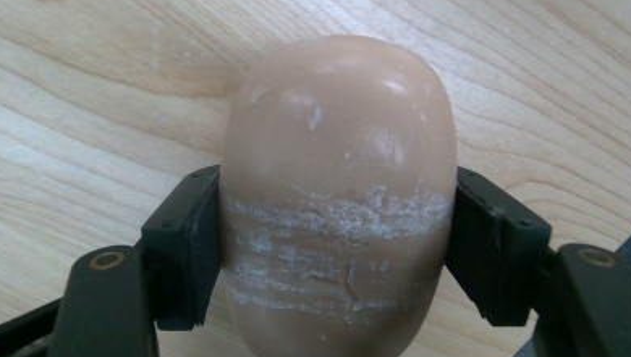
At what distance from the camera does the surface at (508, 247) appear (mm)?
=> About 69 millimetres.
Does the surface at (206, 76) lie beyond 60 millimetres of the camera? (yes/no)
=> Yes.
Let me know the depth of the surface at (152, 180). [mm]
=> About 111 millimetres.
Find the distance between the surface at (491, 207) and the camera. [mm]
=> About 74 millimetres.
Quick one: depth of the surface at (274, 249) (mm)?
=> About 76 millimetres.
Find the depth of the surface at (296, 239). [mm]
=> About 74 millimetres.
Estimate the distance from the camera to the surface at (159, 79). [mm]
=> About 103 millimetres.
